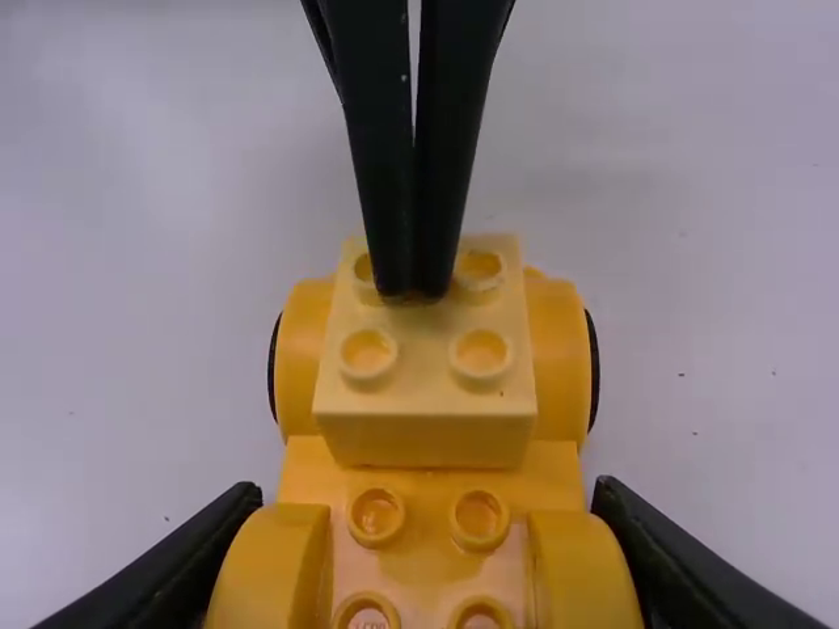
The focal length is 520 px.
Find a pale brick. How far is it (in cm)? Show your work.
Location: (426, 417)
Edge pixels: (323, 352), (531, 352)
Size in pixels = 531 − 323 = 208 px
Actual size ≈ 3.1 cm
Distance = focal length × actual size ÷ size in pixels = 520 × 3.1 ÷ 208 = 7.8 cm
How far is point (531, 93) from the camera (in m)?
0.191
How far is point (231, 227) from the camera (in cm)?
15.6
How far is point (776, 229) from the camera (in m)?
0.145
